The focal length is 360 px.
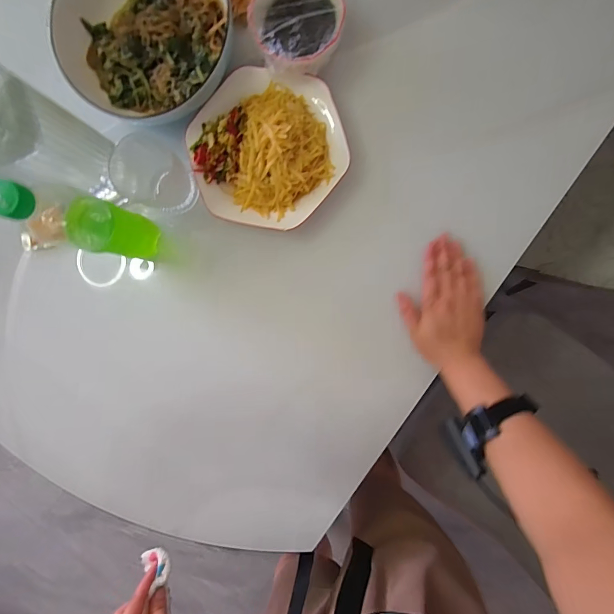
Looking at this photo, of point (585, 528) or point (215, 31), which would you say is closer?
point (585, 528)

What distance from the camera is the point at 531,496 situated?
1.136 feet

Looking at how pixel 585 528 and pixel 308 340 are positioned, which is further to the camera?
pixel 308 340

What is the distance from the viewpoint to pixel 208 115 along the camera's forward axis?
48.4cm

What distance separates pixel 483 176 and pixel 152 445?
0.675m

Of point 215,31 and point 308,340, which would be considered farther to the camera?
point 308,340

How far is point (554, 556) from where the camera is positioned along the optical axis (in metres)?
0.316

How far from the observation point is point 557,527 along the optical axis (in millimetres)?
322

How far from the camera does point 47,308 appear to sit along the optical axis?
1.864ft

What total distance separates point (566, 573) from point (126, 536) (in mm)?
1502

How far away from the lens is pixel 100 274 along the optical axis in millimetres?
573

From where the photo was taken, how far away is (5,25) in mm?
538

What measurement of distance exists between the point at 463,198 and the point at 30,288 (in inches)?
26.84

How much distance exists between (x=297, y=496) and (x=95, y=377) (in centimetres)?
38.5

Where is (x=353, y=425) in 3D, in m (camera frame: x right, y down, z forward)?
(0.081, 0.205, 0.622)

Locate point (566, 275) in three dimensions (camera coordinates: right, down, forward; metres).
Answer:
(0.512, -0.063, 0.711)

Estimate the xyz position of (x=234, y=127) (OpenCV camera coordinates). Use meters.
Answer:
(-0.095, -0.235, 0.473)

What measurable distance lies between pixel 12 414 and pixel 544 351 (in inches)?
38.69

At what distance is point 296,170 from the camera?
0.458m

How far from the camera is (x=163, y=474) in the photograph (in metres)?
0.585

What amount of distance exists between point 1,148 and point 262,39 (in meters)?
0.315

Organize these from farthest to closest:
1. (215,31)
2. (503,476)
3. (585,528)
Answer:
(215,31), (503,476), (585,528)

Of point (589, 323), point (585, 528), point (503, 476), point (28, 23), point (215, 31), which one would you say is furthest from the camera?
point (589, 323)
